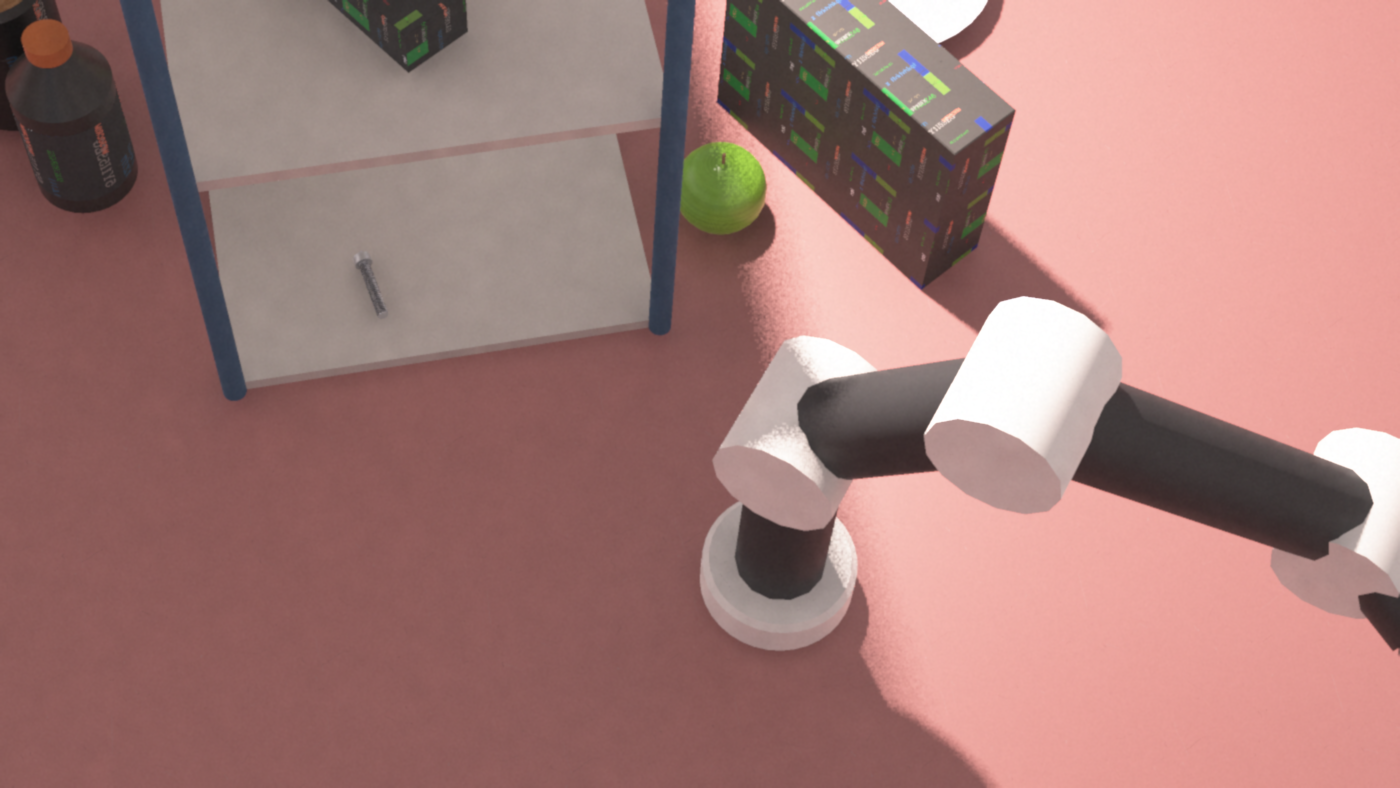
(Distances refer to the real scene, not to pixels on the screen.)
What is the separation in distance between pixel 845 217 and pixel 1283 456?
45.1 centimetres

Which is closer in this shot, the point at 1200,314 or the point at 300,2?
the point at 300,2

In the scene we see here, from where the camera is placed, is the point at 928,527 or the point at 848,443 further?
the point at 928,527

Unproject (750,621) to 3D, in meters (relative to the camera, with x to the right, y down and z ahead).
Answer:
(0.031, 0.142, 1.389)

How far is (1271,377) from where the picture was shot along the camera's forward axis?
1.539 m

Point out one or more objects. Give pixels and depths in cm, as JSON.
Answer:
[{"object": "box", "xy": [869, 121], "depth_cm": 148.0}, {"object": "bolt", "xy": [370, 282], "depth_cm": 151.8}]

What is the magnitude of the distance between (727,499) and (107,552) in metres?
0.401

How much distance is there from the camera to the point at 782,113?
1566mm

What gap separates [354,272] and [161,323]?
13.4 centimetres

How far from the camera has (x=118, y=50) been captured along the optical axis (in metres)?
1.630

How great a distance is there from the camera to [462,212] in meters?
1.562

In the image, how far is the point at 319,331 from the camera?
4.944 ft

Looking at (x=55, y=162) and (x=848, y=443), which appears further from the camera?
(x=55, y=162)

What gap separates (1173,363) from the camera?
1541mm

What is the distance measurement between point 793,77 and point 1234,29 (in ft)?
1.271

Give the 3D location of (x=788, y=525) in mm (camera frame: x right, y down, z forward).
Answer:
(51, 75, 1276)

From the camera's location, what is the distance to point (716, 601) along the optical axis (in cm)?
139.8

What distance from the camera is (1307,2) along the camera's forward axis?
171.2cm
